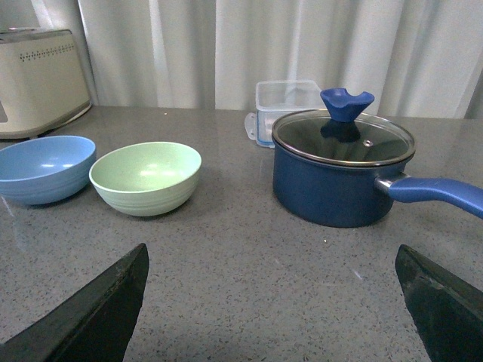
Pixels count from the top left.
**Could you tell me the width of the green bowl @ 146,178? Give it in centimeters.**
about 12.3 centimeters

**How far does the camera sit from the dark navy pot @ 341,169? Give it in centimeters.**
about 30.2 centimeters

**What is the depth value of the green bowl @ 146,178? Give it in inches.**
about 16.6 inches

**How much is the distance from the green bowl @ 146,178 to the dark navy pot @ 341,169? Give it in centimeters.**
about 26.4 centimeters

